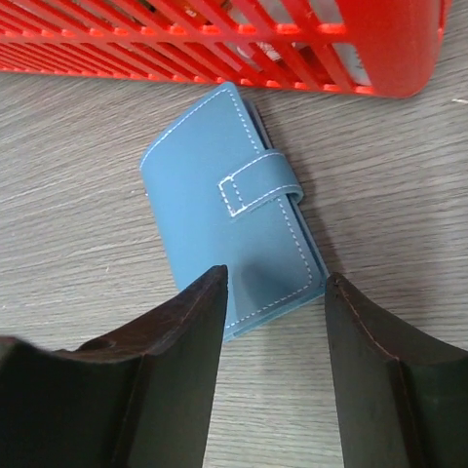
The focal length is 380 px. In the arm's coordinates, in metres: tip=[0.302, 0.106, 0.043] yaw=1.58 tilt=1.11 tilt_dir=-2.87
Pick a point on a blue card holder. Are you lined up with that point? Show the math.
Blue card holder: pixel (224, 192)
Spot straight below the gripper: (278, 280)
Gap right in the picture ≈ -0.024 m
Gap up in the picture ≈ 0.038 m
Picture right, in the arm's axes = (cos(yaw), sin(yaw)) = (cos(1.58), sin(1.58)) = (-0.009, 1.000)
Picture up, in the arm's axes = (-sin(yaw), cos(yaw)) = (-1.000, -0.009)
Move = gap right · picture right + gap up · picture up = -0.024 · (-0.009, 1.000) + 0.038 · (-1.000, -0.009) = (-0.038, -0.024) m
Goal = tip + move = (0.302, 0.106) + (-0.038, -0.024) = (0.264, 0.082) m
Distance to move = √((-0.038)² + (-0.024)²) = 0.045 m
Lined up (within 0.02 m)? 0.045 ≥ 0.02, so no
